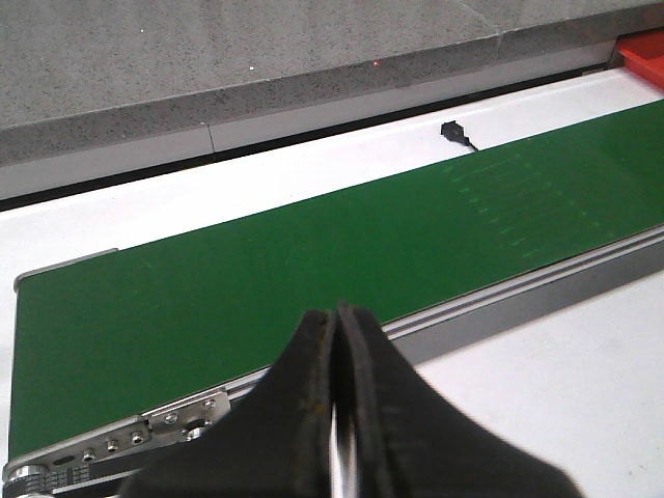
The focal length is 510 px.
farthest of the point at (359,416) and the point at (307,144): The point at (307,144).
viewer distance to the point at (160,76): 0.574 metres.
the point at (556,55) depth estimate: 0.704 metres.
camera depth of the point at (311,434): 0.068 metres.
